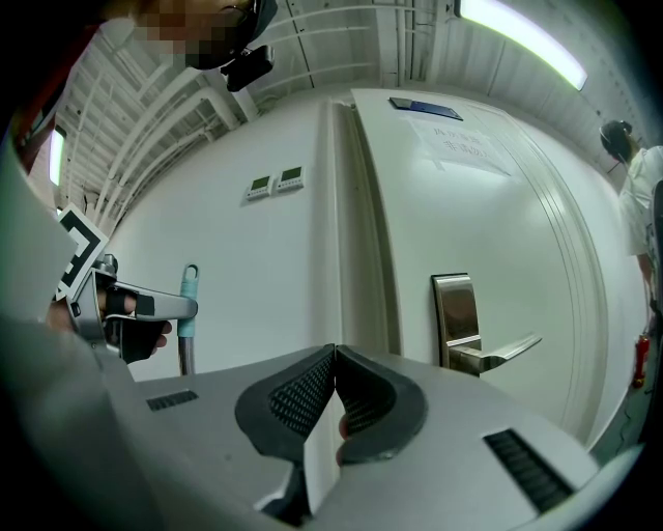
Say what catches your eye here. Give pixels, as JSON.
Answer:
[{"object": "mop handle", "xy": [186, 329]}]

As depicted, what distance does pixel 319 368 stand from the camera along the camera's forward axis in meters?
0.080

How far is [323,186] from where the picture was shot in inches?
16.61

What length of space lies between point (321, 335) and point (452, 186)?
0.437 metres

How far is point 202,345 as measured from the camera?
34.6 cm

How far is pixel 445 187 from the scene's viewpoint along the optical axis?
0.283 m

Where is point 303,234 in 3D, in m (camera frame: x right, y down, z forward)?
(-0.079, -0.076, 0.384)

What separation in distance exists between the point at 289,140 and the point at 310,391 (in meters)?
0.777

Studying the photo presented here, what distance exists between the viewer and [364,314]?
29.1 cm

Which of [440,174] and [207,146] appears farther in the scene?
[207,146]

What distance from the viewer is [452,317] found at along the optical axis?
0.653ft

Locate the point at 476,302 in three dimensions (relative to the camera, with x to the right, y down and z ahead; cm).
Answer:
(23.9, 6.3, 20.8)

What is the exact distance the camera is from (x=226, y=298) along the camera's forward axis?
1.226ft

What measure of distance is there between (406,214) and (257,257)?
1.204 feet

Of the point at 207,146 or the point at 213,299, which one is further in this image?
the point at 207,146

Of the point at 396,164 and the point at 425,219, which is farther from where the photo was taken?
the point at 396,164

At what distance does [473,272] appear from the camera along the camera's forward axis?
22.4 centimetres

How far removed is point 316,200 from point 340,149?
0.679 feet
